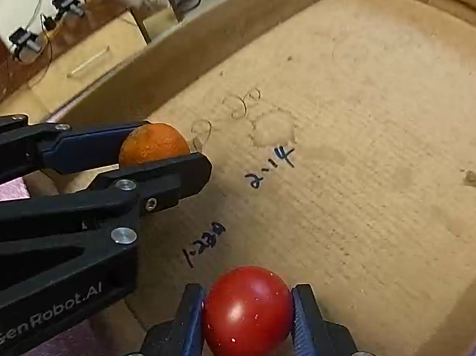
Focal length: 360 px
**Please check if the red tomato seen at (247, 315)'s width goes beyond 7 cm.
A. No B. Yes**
A

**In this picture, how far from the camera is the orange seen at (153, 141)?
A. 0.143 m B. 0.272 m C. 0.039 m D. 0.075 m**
A

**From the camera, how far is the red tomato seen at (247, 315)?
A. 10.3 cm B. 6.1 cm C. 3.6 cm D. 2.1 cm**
A

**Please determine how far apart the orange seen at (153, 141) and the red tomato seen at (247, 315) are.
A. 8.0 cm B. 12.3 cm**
A

